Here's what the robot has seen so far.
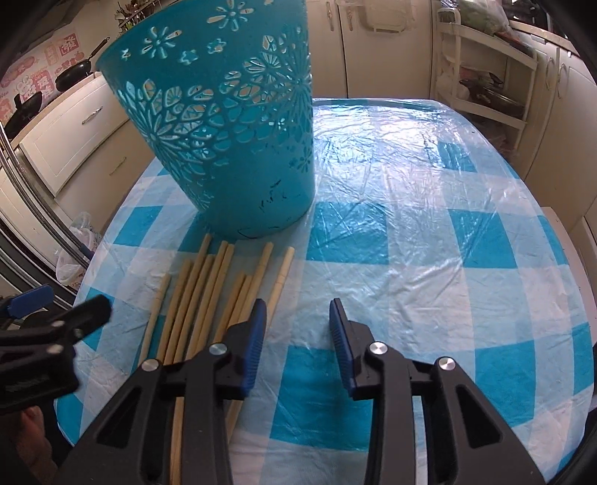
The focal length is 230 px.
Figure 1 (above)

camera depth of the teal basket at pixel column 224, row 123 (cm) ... 9
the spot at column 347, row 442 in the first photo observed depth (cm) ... 8
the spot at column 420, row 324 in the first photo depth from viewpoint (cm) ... 11
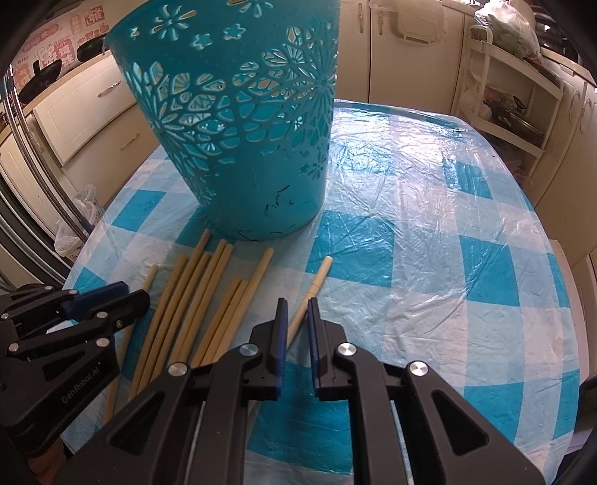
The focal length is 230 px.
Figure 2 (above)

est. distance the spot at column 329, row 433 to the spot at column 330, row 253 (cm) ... 11
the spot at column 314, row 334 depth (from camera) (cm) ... 9
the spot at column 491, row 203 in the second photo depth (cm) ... 16
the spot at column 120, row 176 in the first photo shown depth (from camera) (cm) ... 90
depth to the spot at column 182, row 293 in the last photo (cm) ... 14
